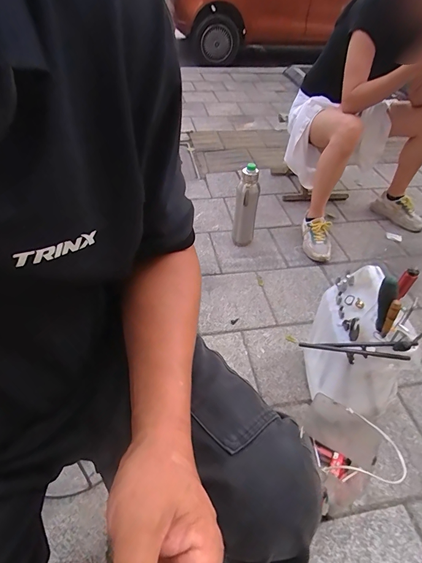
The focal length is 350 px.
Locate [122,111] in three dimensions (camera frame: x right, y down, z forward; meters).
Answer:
(-0.054, -0.103, 0.212)

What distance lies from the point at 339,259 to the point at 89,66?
121.8cm

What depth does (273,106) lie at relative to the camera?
221.2 centimetres

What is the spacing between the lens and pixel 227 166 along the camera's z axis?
1759mm

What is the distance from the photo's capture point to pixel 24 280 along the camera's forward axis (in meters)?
0.212

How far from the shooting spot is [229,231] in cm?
135.7

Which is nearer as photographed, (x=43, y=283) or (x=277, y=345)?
(x=43, y=283)

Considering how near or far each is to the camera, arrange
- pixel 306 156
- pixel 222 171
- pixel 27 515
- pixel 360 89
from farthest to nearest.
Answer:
pixel 222 171, pixel 306 156, pixel 360 89, pixel 27 515

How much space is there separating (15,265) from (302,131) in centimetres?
125.0

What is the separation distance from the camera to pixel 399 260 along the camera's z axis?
132.6cm

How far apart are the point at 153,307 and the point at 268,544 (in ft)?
0.725

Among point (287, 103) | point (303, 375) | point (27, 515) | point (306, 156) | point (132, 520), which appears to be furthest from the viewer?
point (287, 103)

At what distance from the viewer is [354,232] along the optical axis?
4.734ft

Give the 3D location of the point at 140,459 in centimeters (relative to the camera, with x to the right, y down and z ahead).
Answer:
(-4.9, 12.5, 24.4)

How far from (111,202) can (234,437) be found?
22.5 cm

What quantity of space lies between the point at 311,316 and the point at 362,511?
520 mm

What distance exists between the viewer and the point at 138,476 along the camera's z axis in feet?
0.759

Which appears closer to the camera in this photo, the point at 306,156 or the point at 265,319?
the point at 265,319

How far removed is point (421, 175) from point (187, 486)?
1.988 meters

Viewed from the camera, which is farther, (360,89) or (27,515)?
(360,89)

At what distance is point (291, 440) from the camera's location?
325 millimetres

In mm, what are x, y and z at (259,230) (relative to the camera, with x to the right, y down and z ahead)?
(193, -202, 1377)

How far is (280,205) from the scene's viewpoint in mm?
1507
